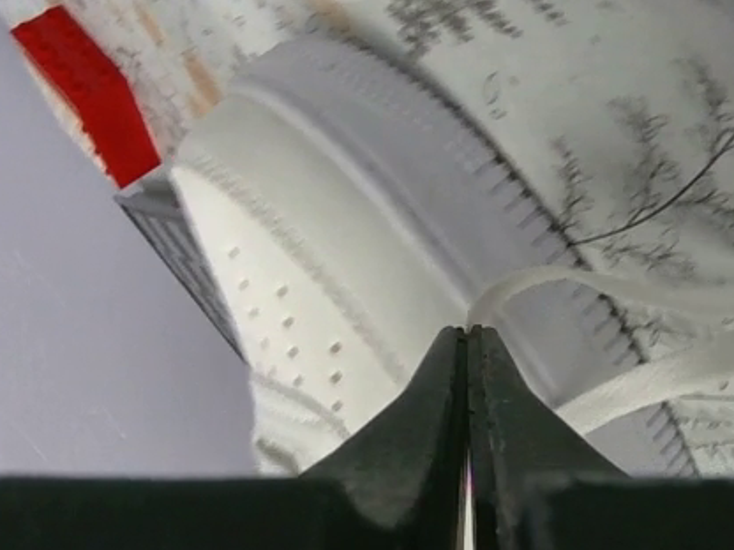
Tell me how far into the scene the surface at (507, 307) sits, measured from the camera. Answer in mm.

160mm

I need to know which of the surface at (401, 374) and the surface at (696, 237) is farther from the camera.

the surface at (401, 374)

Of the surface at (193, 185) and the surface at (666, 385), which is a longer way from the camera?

the surface at (193, 185)

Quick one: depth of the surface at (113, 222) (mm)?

800mm

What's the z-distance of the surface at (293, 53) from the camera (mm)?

185mm

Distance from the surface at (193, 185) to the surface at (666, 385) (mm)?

115mm

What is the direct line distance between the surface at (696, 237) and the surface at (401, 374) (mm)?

67mm

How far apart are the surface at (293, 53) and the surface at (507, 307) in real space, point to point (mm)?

80mm

